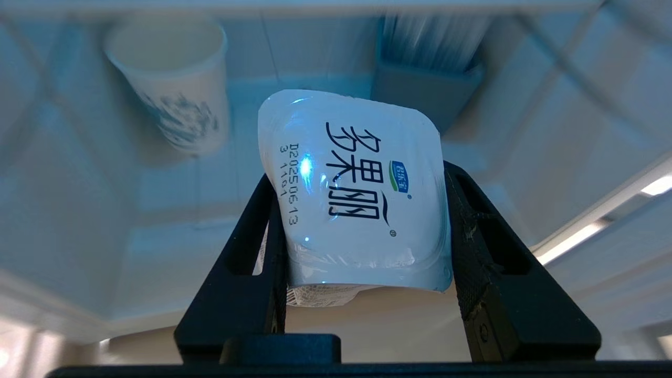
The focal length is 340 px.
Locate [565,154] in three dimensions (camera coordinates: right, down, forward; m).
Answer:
(0.152, -0.024, 0.227)

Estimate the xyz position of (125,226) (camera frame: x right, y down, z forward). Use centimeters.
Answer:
(-14.6, 2.4, 23.3)

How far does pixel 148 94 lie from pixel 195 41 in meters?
0.05

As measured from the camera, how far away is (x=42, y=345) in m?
0.23

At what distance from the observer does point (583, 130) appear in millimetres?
212

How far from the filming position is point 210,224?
0.835ft

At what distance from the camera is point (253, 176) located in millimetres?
281

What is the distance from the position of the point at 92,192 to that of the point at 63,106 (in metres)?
0.05

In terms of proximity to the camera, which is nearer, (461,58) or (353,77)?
(461,58)

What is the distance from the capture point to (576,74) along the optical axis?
209 mm

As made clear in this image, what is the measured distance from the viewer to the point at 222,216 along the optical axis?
0.26m

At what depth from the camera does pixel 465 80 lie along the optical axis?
0.26 metres

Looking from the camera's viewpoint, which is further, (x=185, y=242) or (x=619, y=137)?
(x=185, y=242)

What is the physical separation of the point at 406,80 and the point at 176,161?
0.19 meters

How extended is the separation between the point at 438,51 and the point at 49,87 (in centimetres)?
23.9

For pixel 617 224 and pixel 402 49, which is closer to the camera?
pixel 617 224

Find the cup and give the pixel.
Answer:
(357, 194)

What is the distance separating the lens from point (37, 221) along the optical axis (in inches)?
6.16
